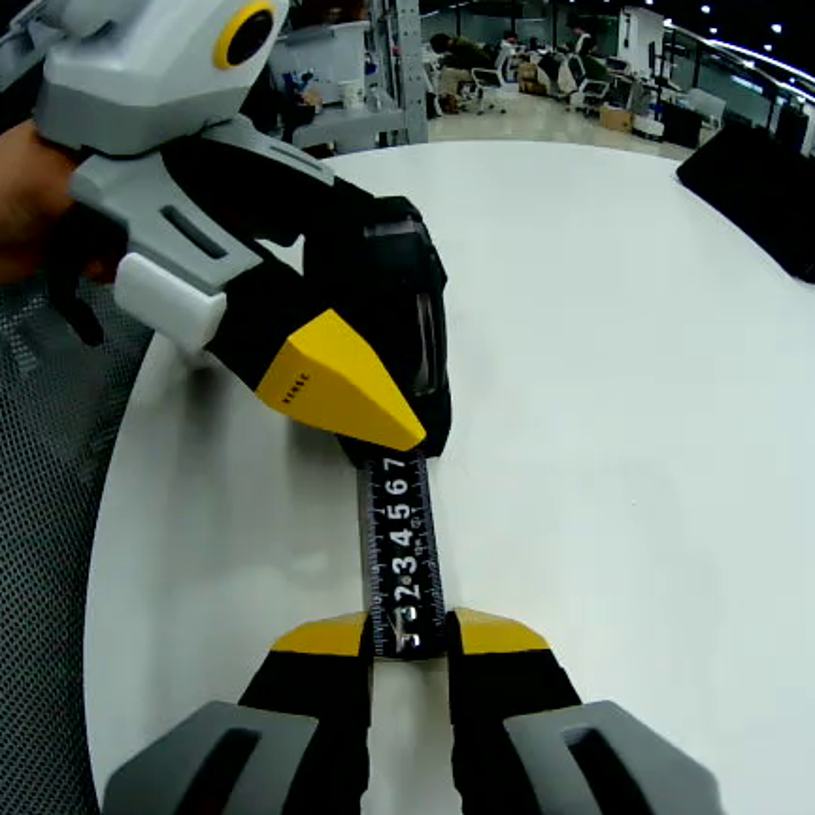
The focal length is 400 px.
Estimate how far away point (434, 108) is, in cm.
297.0
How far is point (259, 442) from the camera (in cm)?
17.3
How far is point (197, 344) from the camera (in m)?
0.10
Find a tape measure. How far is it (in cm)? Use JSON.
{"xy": [406, 602], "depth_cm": 11.4}
